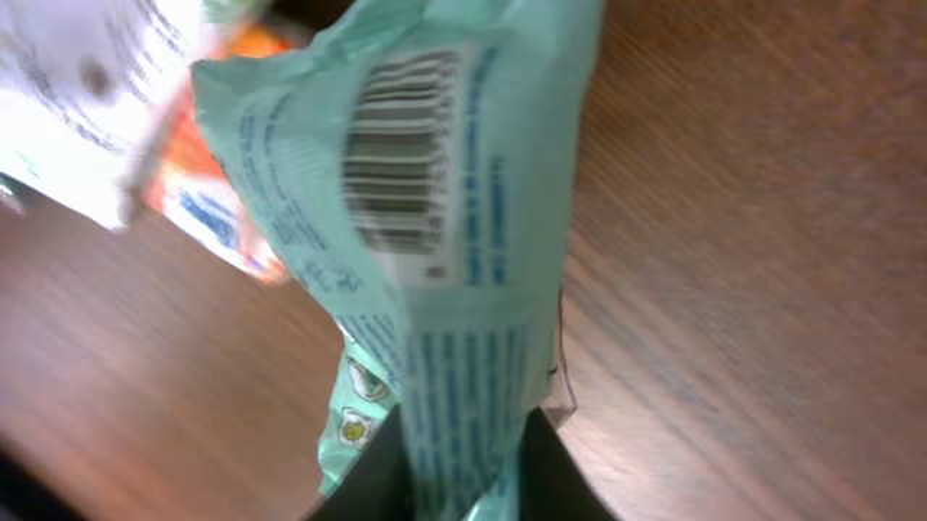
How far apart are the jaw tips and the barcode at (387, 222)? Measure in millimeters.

That's about 50 mm.

